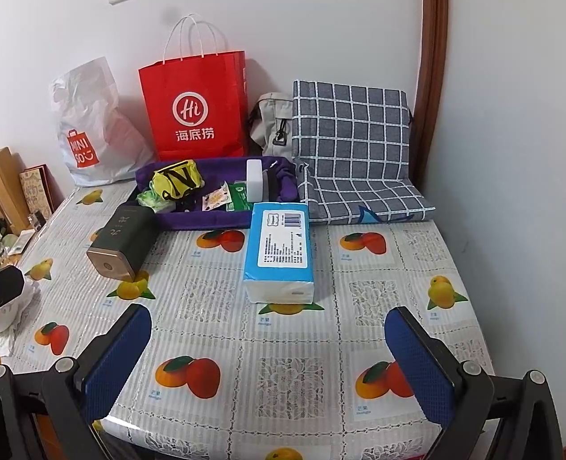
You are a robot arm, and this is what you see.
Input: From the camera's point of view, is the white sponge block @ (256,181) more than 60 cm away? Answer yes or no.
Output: no
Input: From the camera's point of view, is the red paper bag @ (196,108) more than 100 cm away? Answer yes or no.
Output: no
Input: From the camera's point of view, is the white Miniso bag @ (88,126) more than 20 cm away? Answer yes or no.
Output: yes
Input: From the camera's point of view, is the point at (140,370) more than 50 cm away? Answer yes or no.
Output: no
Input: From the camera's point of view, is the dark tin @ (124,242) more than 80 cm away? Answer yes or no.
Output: no
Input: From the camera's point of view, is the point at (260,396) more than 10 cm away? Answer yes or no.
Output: yes
